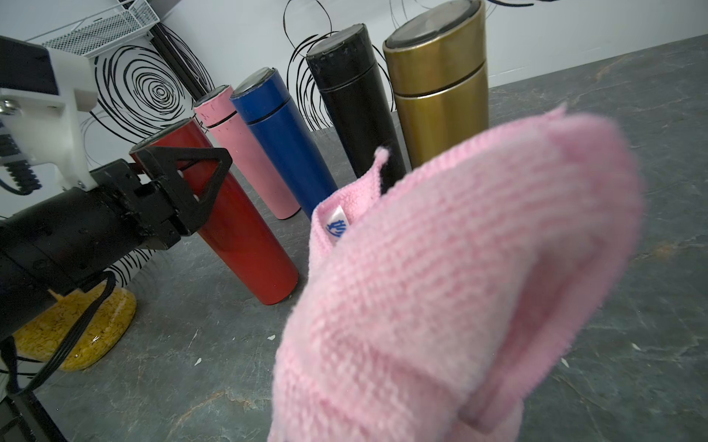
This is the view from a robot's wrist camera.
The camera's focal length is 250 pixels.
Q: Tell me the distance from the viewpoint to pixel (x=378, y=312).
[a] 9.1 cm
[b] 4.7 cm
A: b
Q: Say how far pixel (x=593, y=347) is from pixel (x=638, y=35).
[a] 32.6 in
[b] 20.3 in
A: b
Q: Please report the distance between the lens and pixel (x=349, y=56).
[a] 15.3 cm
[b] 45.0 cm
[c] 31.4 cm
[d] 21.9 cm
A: d
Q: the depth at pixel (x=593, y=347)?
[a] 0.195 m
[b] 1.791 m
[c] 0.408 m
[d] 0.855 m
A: a
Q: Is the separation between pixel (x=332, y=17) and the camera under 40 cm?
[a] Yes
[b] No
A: b
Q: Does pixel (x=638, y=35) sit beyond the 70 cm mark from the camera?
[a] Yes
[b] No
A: b
